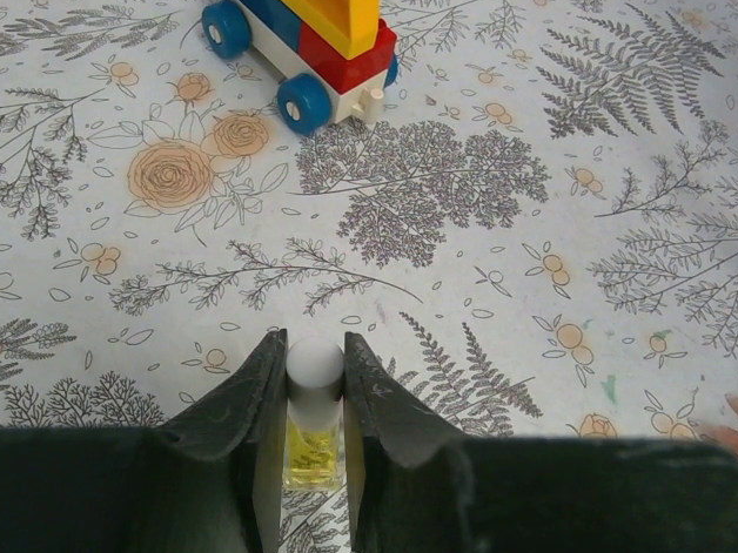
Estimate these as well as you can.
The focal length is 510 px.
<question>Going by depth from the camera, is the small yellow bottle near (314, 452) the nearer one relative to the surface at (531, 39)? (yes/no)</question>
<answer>Yes</answer>
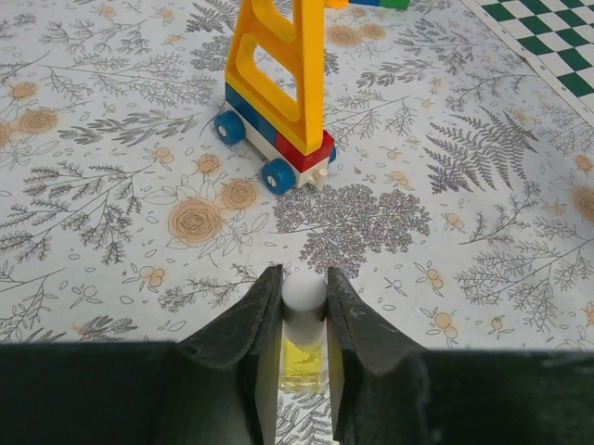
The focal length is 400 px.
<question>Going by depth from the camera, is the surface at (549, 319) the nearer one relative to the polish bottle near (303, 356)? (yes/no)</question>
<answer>No</answer>
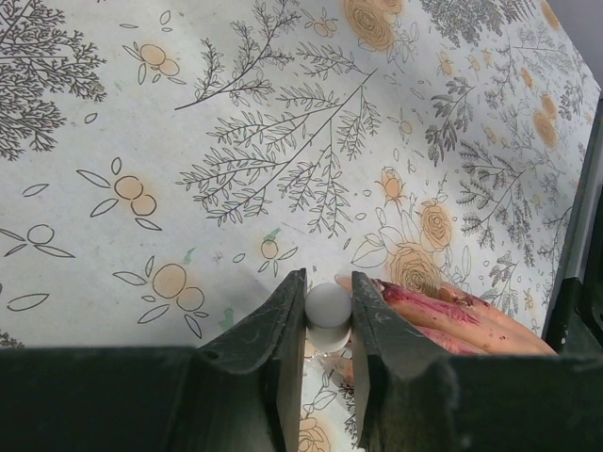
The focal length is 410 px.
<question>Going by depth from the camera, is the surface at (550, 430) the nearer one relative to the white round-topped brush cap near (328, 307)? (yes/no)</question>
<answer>Yes</answer>
